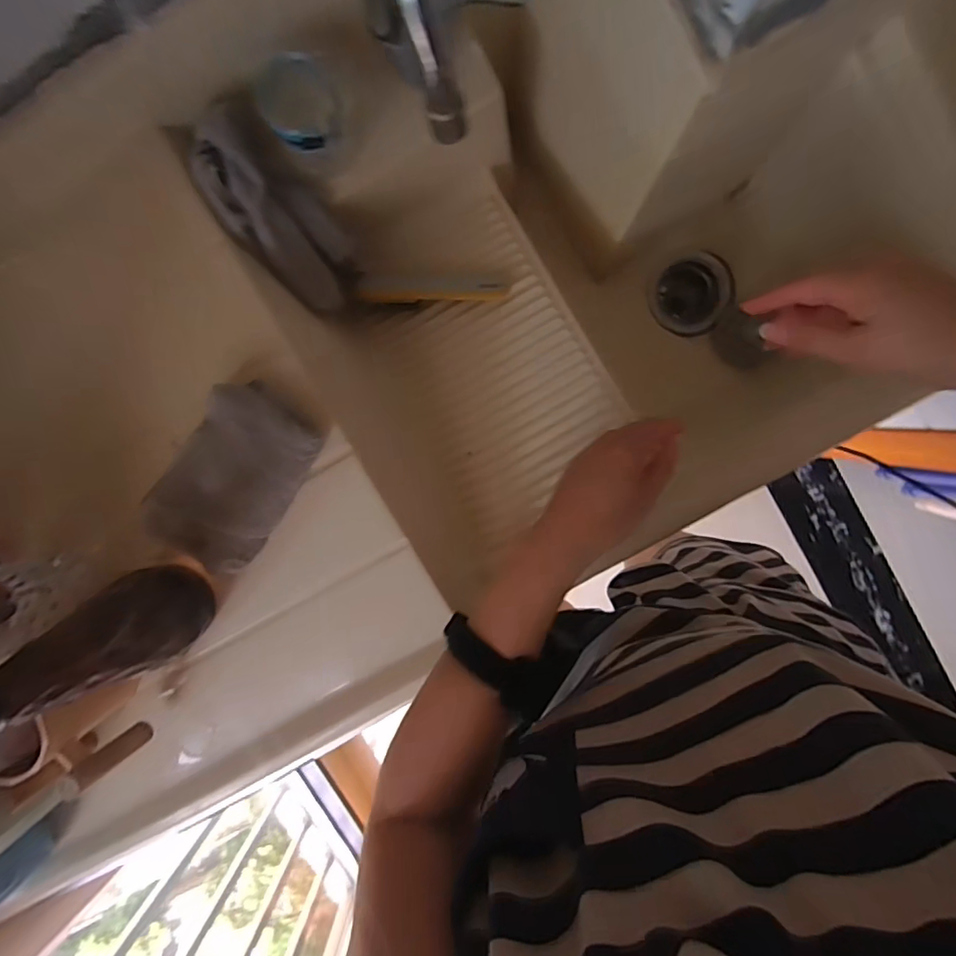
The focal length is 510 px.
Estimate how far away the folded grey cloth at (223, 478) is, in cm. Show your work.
Opposite edges: (279, 390), (177, 552)
Actual size ≈ 17.0 cm
Size in the image = √((279 - 177)² + (552 - 390)²) = 191 px
Distance from the camera = focal length × actual size / size in the image = 510 × 17.0 / 191 = 45.4 cm
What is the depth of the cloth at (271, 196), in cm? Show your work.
Opposite edges: (192, 129), (353, 300)
Actual size ≈ 21.6 cm
Size in the image = √((353 - 192)² + (300 - 129)²) = 235 px
Distance from the camera = focal length × actual size / size in the image = 510 × 21.6 / 235 = 46.9 cm
